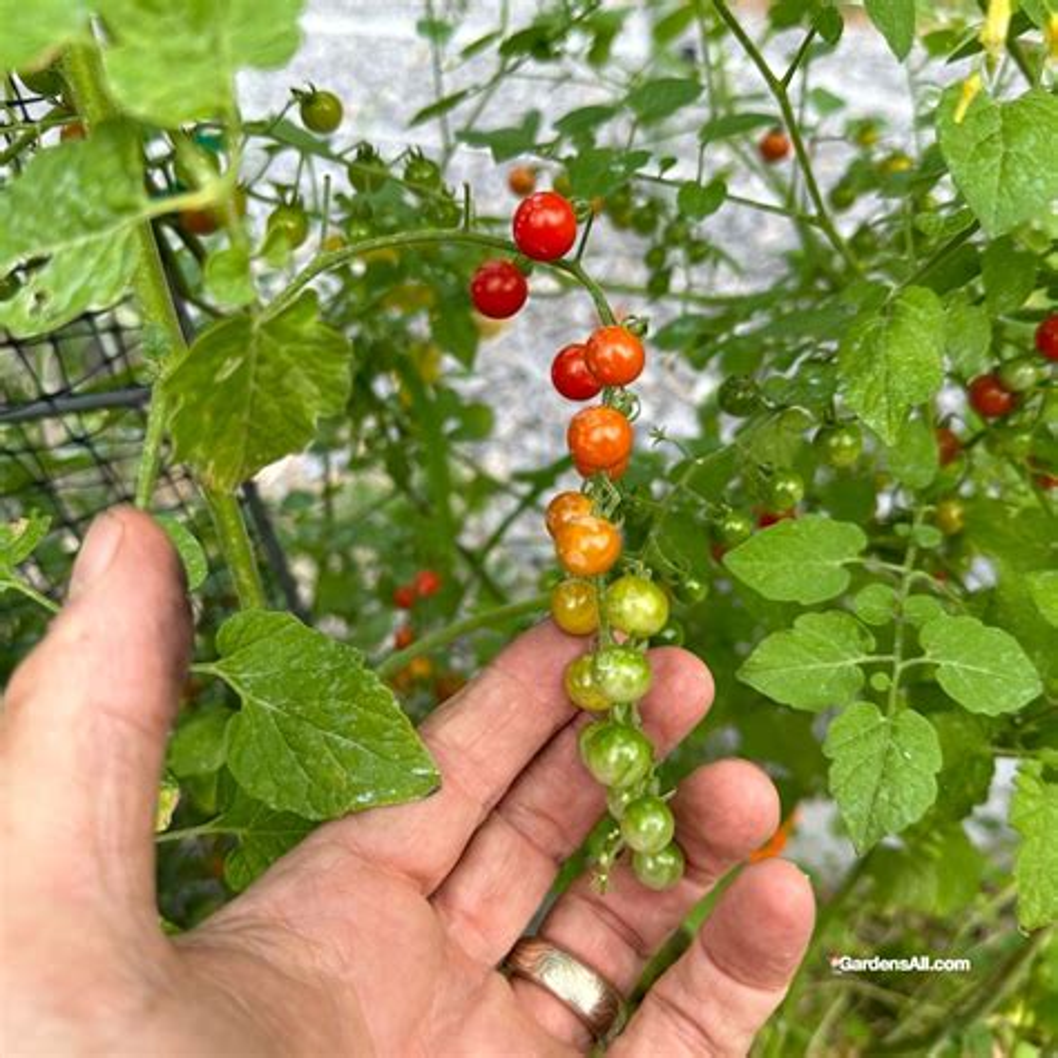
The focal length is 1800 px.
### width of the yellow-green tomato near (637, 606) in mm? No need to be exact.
11

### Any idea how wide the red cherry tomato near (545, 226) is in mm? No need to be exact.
11

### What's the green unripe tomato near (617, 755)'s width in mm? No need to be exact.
12

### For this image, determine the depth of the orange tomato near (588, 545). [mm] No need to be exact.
284

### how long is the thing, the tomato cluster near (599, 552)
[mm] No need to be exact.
118

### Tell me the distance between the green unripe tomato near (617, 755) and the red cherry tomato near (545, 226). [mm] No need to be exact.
86

